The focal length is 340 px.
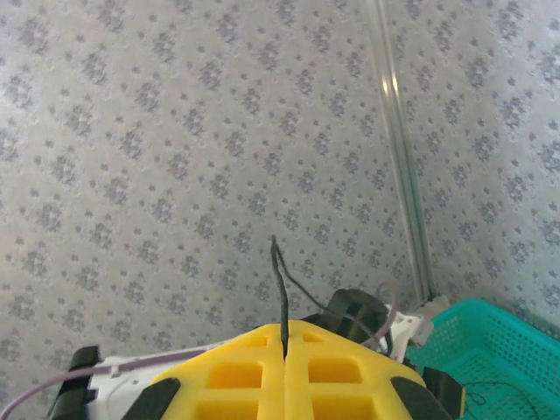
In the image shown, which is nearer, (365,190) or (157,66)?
(157,66)

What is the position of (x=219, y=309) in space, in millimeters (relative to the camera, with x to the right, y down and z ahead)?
(-134, 213, 737)

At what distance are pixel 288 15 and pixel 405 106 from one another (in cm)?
30.5

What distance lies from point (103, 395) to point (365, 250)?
2.097 ft

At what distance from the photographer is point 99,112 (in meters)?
0.563

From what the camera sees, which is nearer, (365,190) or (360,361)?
(360,361)

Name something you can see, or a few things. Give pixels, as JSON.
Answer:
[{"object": "hanging black cable", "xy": [282, 288]}]

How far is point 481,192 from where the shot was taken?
63.9cm

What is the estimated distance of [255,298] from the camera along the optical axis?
0.762 meters

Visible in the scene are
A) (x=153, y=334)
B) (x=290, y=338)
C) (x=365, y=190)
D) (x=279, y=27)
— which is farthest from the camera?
(x=365, y=190)

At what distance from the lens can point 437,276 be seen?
88.1 cm

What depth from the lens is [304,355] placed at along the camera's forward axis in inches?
2.85

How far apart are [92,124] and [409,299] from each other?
2.809 ft

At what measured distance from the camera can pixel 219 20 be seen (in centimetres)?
59.0

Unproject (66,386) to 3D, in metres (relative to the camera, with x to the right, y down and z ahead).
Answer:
(-0.218, 0.178, 0.343)

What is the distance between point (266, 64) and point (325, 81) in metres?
0.127

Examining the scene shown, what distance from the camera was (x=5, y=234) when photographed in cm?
56.1

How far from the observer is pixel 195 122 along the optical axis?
0.621 metres
